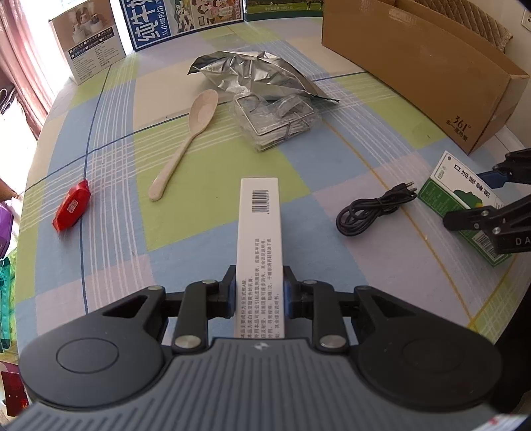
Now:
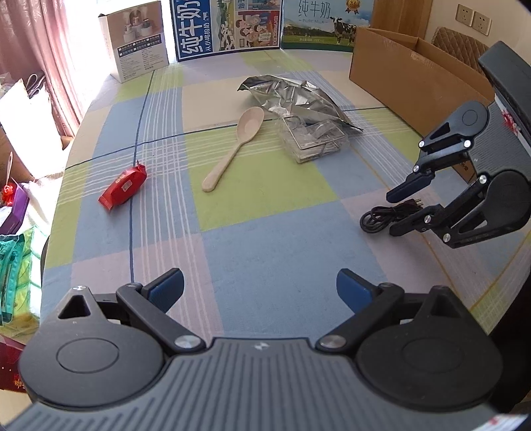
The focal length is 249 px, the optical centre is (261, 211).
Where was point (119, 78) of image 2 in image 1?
[75, 80]
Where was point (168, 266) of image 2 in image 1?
[117, 295]
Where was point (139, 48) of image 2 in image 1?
[91, 45]
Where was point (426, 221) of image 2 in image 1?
moved
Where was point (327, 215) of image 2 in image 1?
[295, 215]
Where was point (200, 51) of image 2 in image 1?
[157, 37]
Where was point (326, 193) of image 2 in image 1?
[295, 186]
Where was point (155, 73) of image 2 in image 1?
[112, 68]
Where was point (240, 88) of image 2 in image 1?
[190, 71]
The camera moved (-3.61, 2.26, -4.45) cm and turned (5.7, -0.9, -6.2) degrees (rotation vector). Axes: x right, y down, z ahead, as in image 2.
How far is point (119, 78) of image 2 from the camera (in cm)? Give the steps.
Same point in image 1: (75, 80)
Lens distortion: too large to triangulate
Depth ≈ 44.2 cm
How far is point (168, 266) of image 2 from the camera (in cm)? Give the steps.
Same point in image 1: (117, 295)
Lens distortion: too large to triangulate
Depth ≈ 20.3 cm
